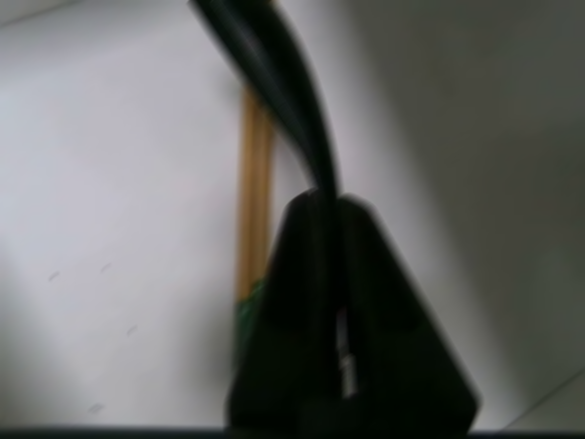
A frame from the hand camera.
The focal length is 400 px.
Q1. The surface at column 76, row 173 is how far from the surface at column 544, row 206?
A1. 24.2 cm.

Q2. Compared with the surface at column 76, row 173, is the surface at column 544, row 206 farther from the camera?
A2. Yes.

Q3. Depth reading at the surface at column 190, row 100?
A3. 18.5 cm.

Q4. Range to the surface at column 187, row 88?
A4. 18.5 cm.

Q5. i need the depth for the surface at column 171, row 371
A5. 17.6 cm.

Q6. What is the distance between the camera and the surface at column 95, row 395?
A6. 17.2 cm.

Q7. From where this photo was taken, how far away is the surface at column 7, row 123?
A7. 16.8 cm.

